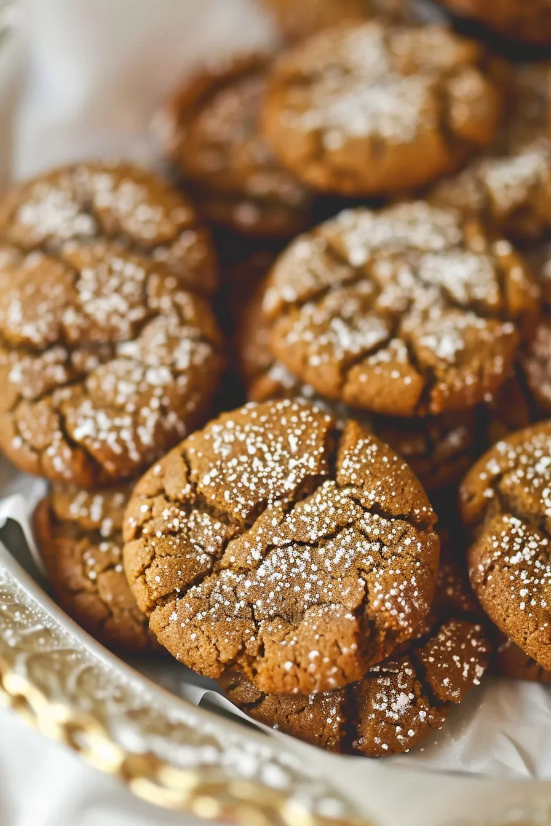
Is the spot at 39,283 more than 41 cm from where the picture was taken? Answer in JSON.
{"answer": false}

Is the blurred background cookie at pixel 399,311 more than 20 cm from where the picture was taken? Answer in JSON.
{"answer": true}

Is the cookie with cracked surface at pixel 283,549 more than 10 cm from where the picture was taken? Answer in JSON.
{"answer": true}

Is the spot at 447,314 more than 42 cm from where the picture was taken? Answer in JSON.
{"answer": false}

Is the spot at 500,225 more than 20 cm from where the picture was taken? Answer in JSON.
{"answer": true}

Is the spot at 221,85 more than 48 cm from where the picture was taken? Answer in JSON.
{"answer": false}

